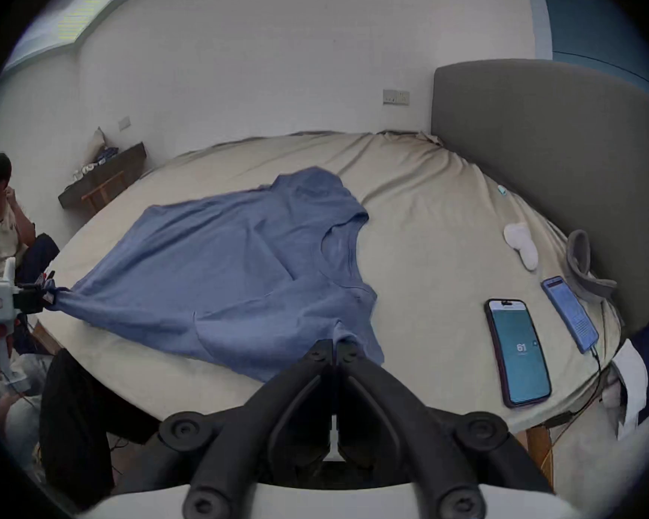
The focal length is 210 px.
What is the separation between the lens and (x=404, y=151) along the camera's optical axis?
0.820 m

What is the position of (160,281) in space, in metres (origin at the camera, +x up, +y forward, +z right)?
(-0.042, 0.316, -0.300)

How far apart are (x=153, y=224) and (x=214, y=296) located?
42.1 centimetres

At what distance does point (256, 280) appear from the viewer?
308 mm

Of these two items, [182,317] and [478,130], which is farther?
[478,130]

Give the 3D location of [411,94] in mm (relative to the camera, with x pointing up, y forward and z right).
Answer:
(1058, 1015, 544)

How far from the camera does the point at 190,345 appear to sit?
8.81 inches

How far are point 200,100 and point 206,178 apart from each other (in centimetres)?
95.1

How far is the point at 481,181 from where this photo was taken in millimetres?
572

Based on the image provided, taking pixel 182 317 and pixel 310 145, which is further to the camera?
pixel 310 145

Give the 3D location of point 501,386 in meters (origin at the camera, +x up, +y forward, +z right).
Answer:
(-0.152, 0.162, 0.206)

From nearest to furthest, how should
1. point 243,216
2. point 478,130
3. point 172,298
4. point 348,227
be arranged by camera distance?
point 172,298
point 348,227
point 243,216
point 478,130

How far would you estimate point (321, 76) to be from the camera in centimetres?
99.4

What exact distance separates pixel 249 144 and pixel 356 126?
0.698 metres

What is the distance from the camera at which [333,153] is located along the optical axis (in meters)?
0.804

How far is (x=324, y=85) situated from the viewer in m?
1.035

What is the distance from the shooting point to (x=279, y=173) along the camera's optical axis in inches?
26.27

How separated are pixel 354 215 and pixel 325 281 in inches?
6.97

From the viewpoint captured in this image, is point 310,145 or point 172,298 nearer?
point 172,298

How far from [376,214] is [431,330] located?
10.70 inches

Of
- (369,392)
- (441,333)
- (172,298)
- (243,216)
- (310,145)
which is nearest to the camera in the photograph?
(369,392)

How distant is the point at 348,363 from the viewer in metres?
0.086

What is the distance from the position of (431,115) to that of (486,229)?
1.155m
